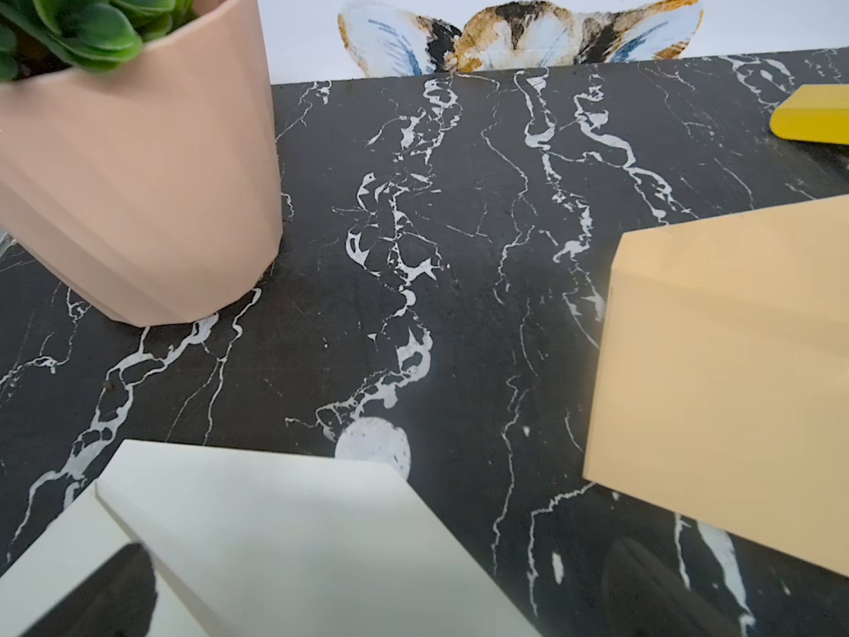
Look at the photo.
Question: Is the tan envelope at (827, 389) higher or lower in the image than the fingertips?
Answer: higher

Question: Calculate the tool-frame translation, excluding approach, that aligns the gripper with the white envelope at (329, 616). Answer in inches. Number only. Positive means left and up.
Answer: 0.7, -2.5

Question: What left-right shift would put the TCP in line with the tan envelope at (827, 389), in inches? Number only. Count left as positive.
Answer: -7.0

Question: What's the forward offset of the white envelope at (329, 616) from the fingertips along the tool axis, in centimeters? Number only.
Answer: 2.9

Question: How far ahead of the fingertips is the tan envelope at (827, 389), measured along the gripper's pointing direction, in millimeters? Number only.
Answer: 87

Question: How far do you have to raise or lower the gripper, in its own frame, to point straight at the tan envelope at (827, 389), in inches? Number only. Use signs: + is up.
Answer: -0.9

